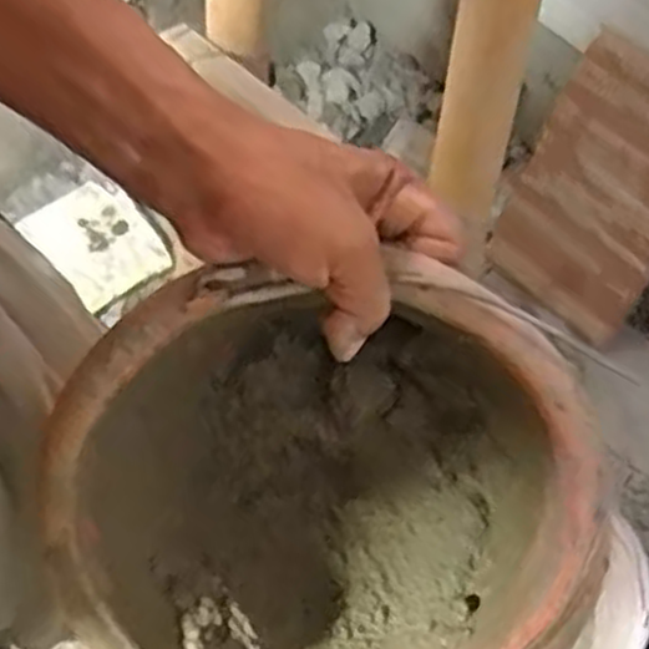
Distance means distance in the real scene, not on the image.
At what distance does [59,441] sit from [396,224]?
0.178m

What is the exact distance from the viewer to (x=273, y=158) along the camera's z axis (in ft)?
1.209

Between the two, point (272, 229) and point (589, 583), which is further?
point (589, 583)

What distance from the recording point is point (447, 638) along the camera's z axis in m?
0.492

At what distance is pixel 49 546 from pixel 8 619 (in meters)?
0.162

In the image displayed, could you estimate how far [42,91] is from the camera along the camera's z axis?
383mm

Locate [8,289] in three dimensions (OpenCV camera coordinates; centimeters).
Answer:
(-15.4, -1.7, 49.8)

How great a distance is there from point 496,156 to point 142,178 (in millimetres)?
498

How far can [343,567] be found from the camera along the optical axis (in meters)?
0.570

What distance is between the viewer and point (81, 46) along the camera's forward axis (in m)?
0.368

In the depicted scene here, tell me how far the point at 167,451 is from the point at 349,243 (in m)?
0.204

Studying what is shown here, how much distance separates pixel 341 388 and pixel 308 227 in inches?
7.16

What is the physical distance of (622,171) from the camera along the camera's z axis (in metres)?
1.317

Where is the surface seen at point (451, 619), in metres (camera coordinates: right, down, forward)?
(0.068, 0.158, 0.497)

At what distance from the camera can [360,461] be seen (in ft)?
1.871

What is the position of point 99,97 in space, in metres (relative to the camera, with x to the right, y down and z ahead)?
(-0.083, -0.085, 0.375)

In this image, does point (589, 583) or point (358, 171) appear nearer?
point (358, 171)

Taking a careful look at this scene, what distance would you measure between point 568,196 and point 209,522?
100.3cm

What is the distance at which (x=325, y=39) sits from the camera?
1.859 meters

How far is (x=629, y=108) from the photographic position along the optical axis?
4.204 feet
